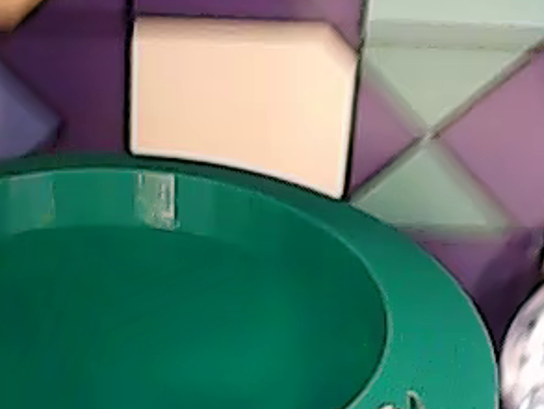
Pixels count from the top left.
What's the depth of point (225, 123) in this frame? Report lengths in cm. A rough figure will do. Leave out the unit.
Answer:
33
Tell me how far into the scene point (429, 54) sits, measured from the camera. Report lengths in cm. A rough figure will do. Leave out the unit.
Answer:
33
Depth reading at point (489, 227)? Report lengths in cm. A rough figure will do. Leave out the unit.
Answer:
35
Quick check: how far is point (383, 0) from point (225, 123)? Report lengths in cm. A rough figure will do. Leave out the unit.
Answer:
5
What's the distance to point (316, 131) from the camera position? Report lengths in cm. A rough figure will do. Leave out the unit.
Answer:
34
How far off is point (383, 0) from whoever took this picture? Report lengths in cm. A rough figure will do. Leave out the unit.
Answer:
32
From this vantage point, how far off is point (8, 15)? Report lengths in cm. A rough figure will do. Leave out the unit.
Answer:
31
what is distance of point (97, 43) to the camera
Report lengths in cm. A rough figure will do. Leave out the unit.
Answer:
32
